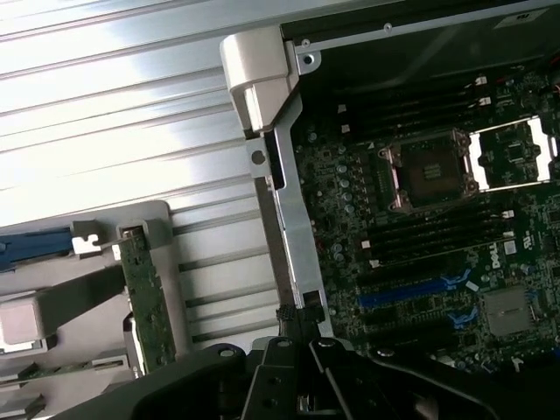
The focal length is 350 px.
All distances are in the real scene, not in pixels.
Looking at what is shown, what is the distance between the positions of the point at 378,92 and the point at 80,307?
1.114ft

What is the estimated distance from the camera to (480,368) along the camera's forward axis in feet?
1.180

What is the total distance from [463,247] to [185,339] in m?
0.308

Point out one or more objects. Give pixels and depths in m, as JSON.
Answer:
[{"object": "gpu", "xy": [150, 307], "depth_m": 0.317}]

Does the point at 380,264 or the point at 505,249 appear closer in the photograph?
the point at 380,264

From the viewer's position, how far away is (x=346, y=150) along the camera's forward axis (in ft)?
1.152

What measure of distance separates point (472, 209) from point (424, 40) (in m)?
0.193

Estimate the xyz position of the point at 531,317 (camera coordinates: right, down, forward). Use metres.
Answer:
(0.264, 0.108, 0.356)

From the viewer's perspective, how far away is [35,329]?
8.88 inches

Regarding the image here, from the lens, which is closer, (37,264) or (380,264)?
(380,264)

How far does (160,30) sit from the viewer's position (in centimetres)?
36.3

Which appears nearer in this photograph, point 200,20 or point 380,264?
point 380,264

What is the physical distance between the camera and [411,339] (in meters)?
0.358

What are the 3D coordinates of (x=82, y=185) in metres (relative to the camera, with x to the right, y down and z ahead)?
(-0.212, -0.031, 0.369)

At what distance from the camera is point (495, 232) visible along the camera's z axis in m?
0.353

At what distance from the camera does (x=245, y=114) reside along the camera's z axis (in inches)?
10.44

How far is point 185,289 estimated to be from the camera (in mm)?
372

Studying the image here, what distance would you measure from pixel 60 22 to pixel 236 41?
282 mm
